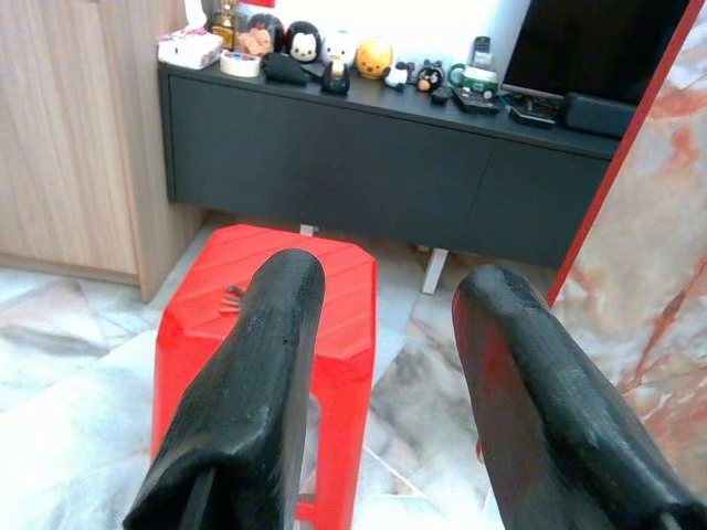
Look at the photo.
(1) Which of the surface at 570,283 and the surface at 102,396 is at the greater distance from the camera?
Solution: The surface at 102,396.
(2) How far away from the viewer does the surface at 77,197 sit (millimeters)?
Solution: 1004 mm.
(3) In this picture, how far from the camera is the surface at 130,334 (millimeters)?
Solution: 1078 mm.
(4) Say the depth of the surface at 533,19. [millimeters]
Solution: 1156 mm.
